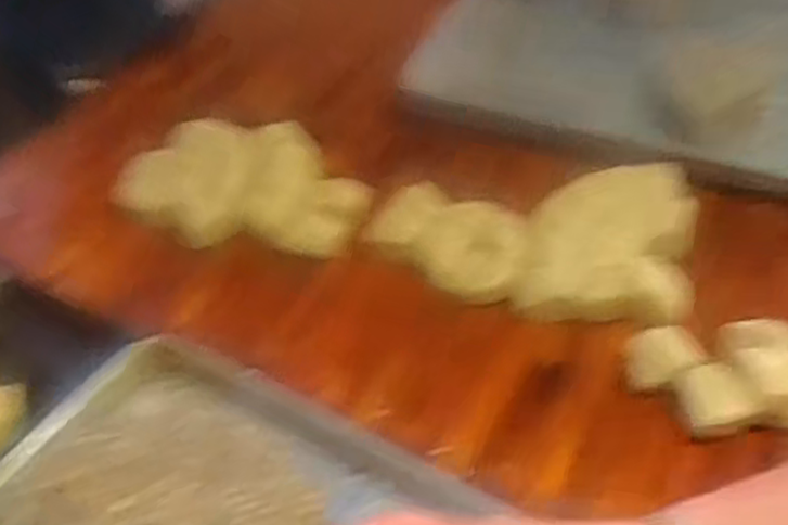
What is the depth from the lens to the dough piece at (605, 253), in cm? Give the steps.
Opposite edges: (512, 293), (692, 293)
Physical span across the line of sight ≈ 18.6 cm
Span in pixels = 692 - 512 = 180 px
Focal length ≈ 830 px
Depth = focal length * physical span / span in pixels = 830 * 18.6 / 180 = 85.8 cm
